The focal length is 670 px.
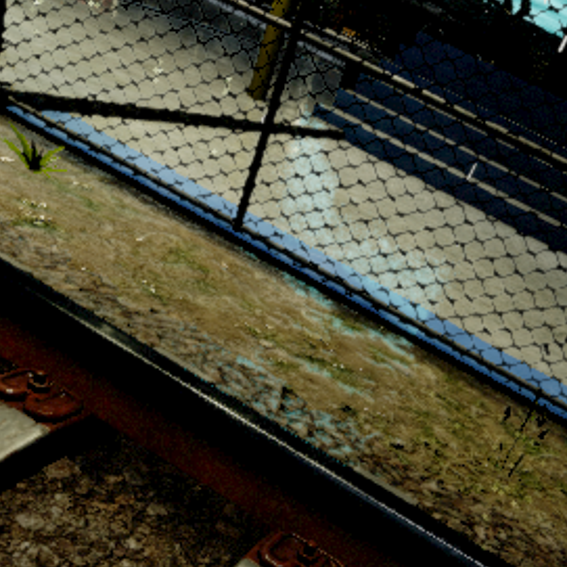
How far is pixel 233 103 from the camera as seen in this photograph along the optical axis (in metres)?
7.43

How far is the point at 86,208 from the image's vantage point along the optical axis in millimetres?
3655

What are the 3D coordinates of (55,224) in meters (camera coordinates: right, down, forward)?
(-0.99, -0.21, 3.32)

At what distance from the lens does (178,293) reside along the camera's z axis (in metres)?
3.08

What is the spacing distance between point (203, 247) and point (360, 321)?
90 centimetres

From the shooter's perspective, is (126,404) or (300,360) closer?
(126,404)

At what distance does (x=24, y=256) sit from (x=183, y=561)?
1692 mm

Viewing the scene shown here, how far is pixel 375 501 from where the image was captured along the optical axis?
1421 millimetres

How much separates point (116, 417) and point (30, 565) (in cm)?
44

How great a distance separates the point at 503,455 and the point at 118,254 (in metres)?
1.94

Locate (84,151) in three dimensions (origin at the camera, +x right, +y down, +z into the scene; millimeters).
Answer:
(-1107, -691, 4362)

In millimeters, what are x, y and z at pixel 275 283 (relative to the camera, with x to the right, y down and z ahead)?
(-24, 33, 3616)

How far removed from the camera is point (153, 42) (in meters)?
9.19

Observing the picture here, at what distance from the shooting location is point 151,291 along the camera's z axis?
3.01 metres

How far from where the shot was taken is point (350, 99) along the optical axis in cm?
932

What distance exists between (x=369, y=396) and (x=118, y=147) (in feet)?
8.81

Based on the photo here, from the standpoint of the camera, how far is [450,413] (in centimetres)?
289

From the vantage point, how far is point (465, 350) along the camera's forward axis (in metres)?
3.39

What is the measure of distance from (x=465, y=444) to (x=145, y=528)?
156 centimetres
